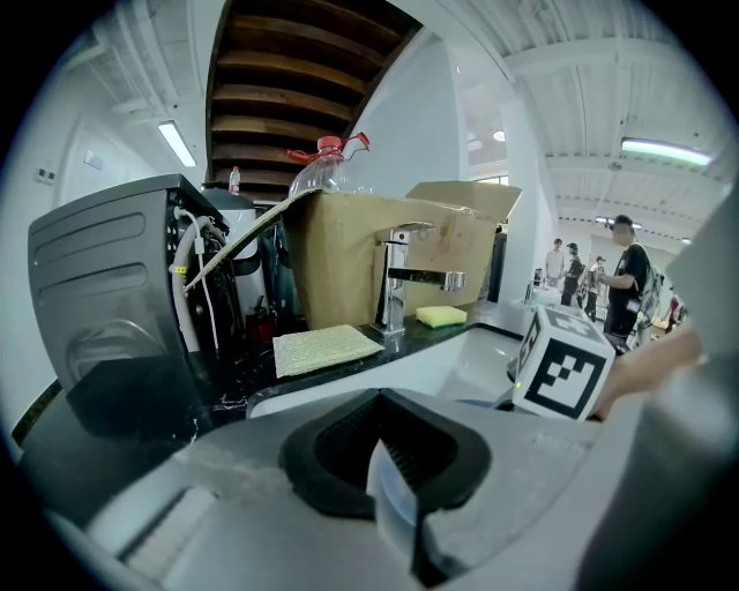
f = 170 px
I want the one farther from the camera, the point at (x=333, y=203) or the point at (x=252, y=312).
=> the point at (x=252, y=312)
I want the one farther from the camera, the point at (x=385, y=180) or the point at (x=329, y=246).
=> the point at (x=385, y=180)
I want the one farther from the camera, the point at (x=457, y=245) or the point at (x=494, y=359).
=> the point at (x=457, y=245)
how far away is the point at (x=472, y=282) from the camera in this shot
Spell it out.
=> fifty centimetres
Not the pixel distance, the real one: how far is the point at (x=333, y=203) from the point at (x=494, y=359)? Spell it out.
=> forty-two centimetres
